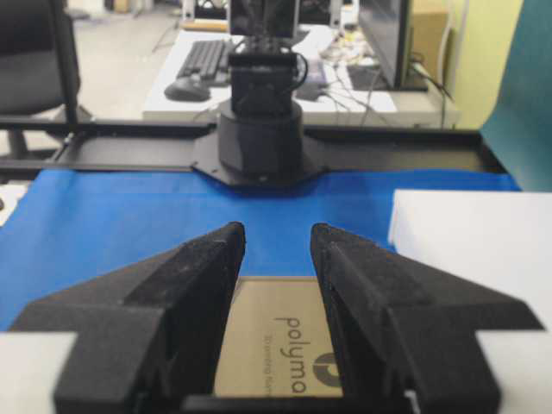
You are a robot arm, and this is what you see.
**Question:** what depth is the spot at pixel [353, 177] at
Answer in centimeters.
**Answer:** ~80.0cm

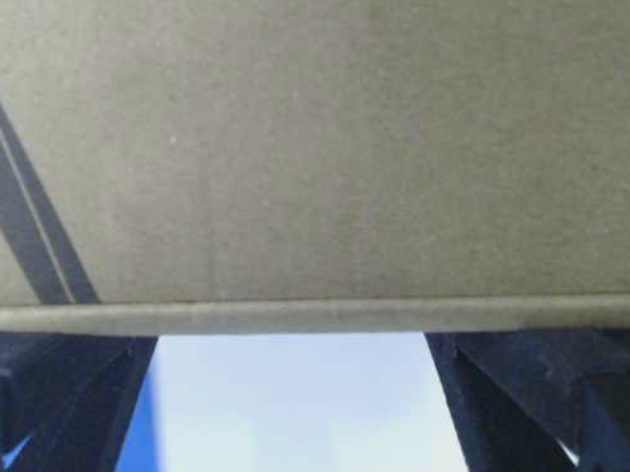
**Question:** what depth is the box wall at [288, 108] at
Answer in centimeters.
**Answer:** ~9.1cm

